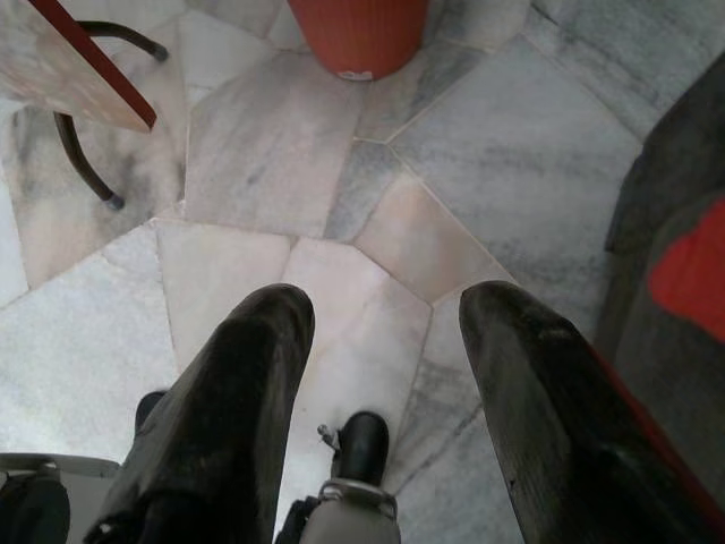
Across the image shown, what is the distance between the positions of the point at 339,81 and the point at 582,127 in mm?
385

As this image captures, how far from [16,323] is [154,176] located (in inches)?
12.45

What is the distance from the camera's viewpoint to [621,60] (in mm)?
703

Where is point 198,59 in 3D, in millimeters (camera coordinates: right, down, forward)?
(-279, -349, 759)

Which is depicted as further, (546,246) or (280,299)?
(546,246)

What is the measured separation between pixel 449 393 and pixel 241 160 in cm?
47.6

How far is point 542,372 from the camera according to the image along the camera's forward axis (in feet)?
0.210

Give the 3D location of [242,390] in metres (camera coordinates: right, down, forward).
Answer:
(-0.017, 0.017, 0.062)

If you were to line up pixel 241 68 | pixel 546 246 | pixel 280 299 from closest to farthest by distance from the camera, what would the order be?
pixel 280 299 → pixel 546 246 → pixel 241 68

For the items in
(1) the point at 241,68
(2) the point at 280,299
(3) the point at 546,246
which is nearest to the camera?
(2) the point at 280,299

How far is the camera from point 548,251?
0.661 metres

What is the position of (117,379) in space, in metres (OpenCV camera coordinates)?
(-0.372, 0.167, 0.679)

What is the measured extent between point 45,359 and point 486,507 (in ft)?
2.248

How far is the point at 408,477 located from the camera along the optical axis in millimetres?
625

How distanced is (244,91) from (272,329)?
75.3 cm

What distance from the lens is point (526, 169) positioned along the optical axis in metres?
0.685

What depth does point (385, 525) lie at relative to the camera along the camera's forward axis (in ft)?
1.122

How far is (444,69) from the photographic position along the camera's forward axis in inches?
28.37

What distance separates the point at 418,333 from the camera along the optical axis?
2.155 ft

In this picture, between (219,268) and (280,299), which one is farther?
(219,268)

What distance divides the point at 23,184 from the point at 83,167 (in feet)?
0.671

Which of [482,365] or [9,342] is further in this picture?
[9,342]

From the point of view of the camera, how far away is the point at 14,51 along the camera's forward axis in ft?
1.265
